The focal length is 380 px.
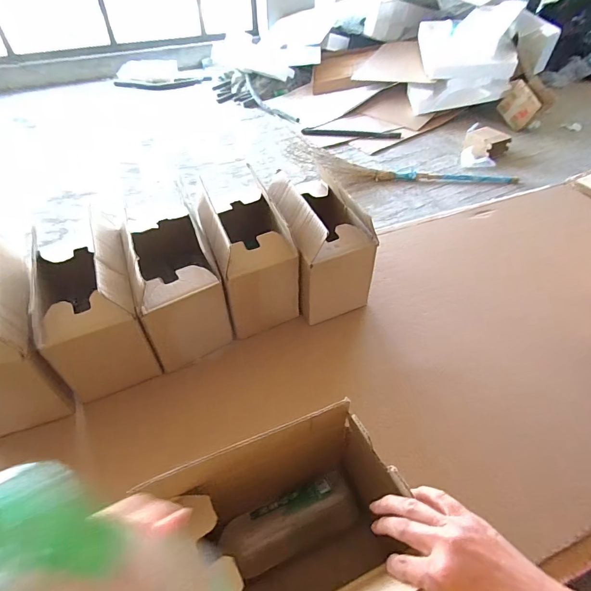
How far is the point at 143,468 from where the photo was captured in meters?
0.62

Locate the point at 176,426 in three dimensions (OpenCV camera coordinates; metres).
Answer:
(-0.209, 0.230, 0.671)

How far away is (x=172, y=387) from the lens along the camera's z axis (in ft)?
2.20

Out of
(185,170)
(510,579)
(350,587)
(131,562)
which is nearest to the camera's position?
(131,562)

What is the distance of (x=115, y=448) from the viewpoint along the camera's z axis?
0.60m

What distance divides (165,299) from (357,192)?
2.04m

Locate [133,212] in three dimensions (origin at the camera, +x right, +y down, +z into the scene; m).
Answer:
(-0.951, -0.486, 2.232)

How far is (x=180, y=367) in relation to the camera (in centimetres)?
67.6

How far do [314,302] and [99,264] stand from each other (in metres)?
0.35

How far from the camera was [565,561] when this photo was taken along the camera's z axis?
469mm

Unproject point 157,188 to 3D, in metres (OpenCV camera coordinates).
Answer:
(-0.912, -0.705, 2.521)

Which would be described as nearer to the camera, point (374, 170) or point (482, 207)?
point (482, 207)

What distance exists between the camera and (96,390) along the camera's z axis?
609 millimetres

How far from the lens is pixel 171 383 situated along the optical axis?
67.1 cm

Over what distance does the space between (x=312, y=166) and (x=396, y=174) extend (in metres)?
0.57

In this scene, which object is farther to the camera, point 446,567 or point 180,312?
point 180,312

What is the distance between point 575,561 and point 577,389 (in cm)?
32.0

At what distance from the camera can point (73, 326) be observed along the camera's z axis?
0.54m

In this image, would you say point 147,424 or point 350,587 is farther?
point 147,424

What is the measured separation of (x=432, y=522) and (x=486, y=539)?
3.7 centimetres

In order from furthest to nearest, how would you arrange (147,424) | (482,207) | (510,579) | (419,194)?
(419,194), (482,207), (147,424), (510,579)

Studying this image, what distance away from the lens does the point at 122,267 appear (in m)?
0.62

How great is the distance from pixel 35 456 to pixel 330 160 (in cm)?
228.9
